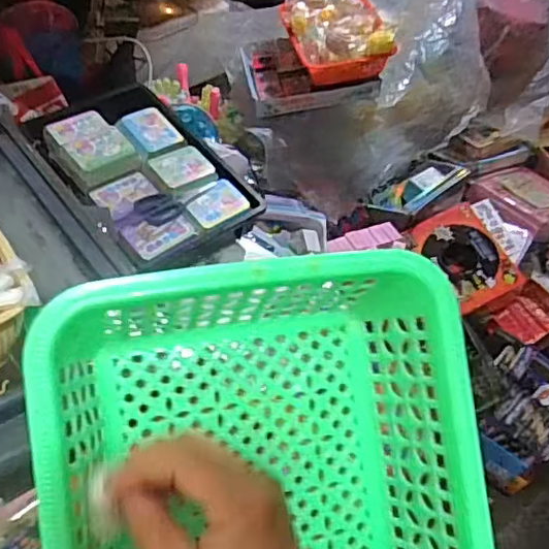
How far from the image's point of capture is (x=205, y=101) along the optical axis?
5.675ft

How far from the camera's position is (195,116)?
1.666 metres

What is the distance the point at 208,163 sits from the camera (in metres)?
1.160

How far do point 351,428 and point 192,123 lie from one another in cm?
137.6

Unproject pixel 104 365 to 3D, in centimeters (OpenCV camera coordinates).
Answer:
(-10.1, 5.4, 35.8)

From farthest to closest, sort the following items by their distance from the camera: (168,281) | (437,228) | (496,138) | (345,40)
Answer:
(496,138), (437,228), (345,40), (168,281)

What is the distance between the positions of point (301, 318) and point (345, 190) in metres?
1.200

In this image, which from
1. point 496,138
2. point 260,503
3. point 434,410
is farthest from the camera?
point 496,138

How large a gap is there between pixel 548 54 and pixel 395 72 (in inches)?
24.80

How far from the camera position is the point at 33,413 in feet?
0.914

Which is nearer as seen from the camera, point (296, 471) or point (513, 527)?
point (296, 471)

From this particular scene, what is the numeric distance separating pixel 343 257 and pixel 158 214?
0.788 m

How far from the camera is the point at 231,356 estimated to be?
1.250 ft

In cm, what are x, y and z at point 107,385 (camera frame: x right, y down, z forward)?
(-9.9, 6.6, 35.7)

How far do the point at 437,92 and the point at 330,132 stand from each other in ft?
0.971

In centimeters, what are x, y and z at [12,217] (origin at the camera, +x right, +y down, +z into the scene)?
(-35.3, -7.7, 81.6)

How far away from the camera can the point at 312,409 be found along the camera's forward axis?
391 mm

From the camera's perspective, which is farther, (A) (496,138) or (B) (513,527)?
(A) (496,138)

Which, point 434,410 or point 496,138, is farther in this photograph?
point 496,138

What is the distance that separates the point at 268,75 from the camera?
1.537 meters

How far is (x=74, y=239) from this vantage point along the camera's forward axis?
797 millimetres

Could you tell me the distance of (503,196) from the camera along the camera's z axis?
175.0 cm

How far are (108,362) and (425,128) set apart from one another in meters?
1.392
